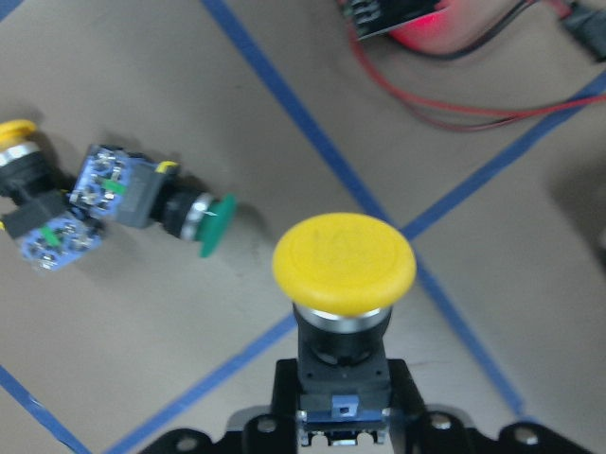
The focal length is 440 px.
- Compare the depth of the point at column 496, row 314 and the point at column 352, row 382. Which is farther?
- the point at column 496, row 314
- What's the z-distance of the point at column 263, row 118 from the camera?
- approximately 0.256 meters
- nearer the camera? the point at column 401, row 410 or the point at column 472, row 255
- the point at column 401, row 410
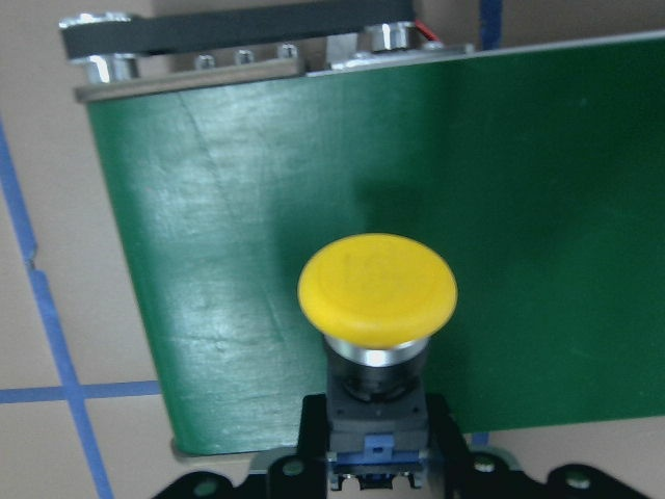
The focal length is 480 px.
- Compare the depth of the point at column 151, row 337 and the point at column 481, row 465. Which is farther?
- the point at column 151, row 337
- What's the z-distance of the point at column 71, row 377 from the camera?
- approximately 0.282 meters
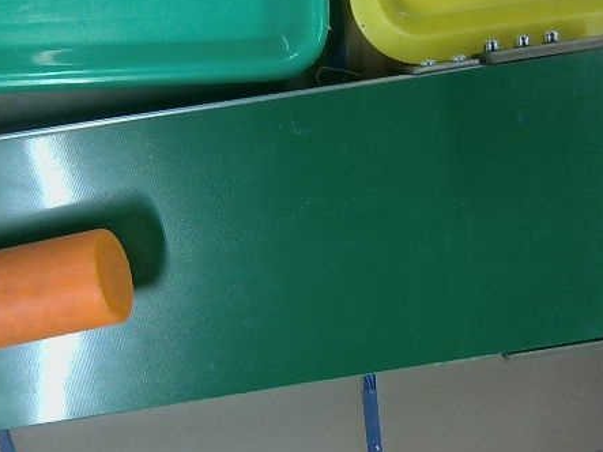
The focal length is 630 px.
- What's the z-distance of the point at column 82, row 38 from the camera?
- approximately 0.352 meters
